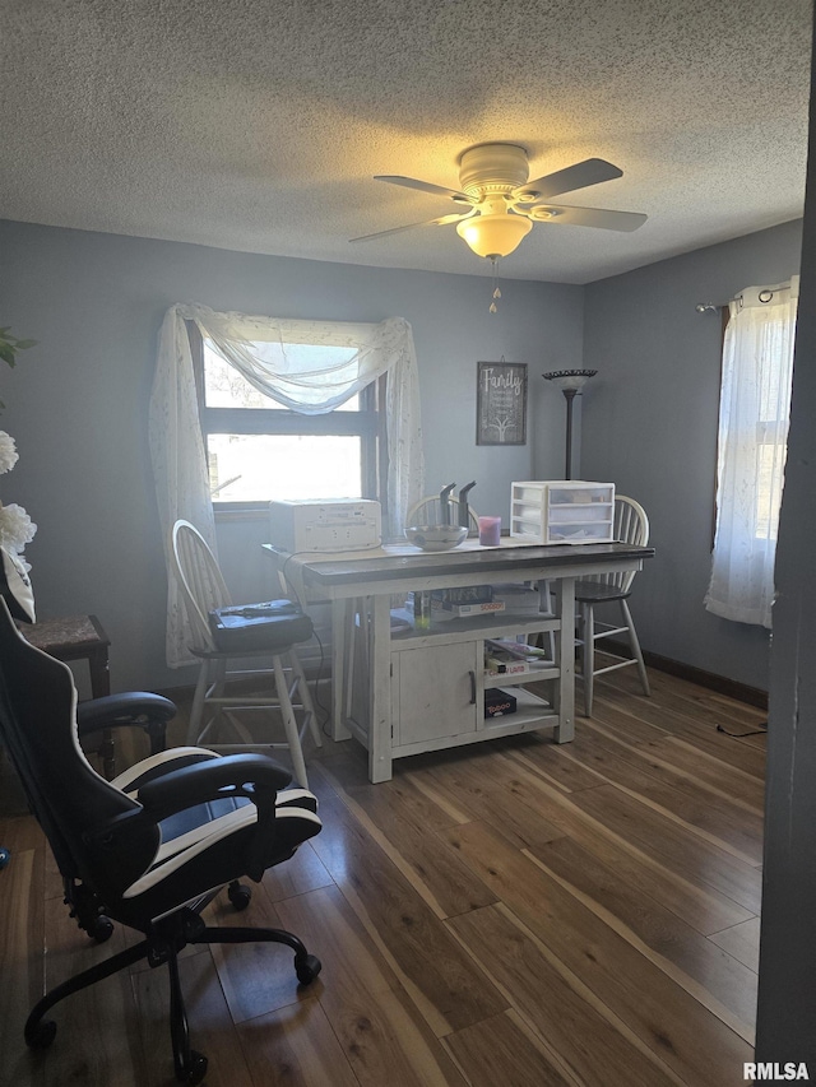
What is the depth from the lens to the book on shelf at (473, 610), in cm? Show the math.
Opposite edges: (431, 611), (505, 608)
Actual size across the view: about 31.0 cm
Apparent size = sqrt((505 - 431)^2 + (611 - 608)^2) = 74 px
Focal length: about 710 px
Depth = focal length * actual size / apparent size = 710 * 31.0 / 74 = 297.4 cm
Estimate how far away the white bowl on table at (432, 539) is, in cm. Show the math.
Opposite edges: (405, 535), (467, 535)
Actual size across the view: about 25.4 cm
Apparent size = 467 - 405 = 62 px
Depth = focal length * actual size / apparent size = 710 * 25.4 / 62 = 290.9 cm
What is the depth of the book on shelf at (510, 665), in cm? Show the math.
Opposite edges: (484, 667), (530, 667)
Actual size across the view: about 19.0 cm
Apparent size = 530 - 484 = 46 px
Depth = focal length * actual size / apparent size = 710 * 19.0 / 46 = 293.3 cm
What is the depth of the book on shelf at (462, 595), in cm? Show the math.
Opposite edges: (431, 598), (493, 594)
Actual size across the view: about 26.1 cm
Apparent size = sqrt((493 - 431)^2 + (598 - 594)^2) = 62 px
Depth = focal length * actual size / apparent size = 710 * 26.1 / 62 = 298.9 cm
